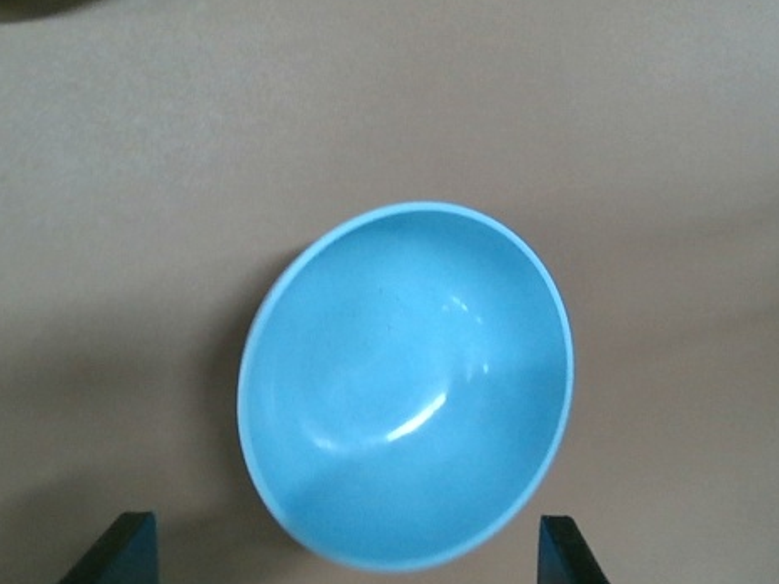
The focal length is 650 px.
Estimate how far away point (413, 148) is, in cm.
28.9
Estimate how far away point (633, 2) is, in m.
0.337
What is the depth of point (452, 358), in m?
0.287
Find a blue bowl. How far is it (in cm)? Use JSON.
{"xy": [407, 390], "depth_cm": 28.5}
